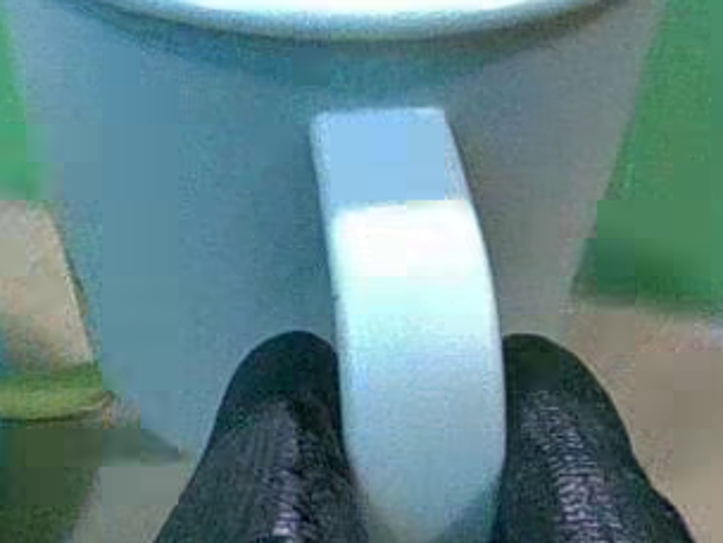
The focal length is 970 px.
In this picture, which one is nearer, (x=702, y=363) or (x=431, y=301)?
(x=431, y=301)

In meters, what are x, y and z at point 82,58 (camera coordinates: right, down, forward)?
(-0.028, -0.021, 0.096)

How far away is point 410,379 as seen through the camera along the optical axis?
0.070 metres

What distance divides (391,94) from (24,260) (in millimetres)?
274

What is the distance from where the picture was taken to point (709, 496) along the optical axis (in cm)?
22.6

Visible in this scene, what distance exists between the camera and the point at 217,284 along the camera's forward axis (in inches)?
4.24

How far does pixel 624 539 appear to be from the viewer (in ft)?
0.208

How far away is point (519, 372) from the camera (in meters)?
0.079

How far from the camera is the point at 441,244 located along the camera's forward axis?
0.074m

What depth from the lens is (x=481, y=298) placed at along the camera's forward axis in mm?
72

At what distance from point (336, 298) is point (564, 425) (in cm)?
2.0

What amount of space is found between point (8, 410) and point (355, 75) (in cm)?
16.1

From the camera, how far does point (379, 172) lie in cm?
8.0

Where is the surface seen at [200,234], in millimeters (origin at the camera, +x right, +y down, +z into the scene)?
(-17, -4, 104)

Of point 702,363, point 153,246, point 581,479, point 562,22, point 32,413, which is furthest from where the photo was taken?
point 702,363

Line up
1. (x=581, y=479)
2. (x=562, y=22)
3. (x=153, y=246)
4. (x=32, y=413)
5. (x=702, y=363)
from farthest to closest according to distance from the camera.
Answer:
1. (x=702, y=363)
2. (x=32, y=413)
3. (x=153, y=246)
4. (x=562, y=22)
5. (x=581, y=479)

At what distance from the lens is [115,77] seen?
0.310 feet

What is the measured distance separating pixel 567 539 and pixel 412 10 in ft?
0.144

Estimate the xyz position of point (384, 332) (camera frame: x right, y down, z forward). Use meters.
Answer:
(0.002, 0.004, 0.070)

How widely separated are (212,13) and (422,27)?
18mm

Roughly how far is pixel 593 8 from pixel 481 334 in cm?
3.6

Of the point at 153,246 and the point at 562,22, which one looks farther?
the point at 153,246
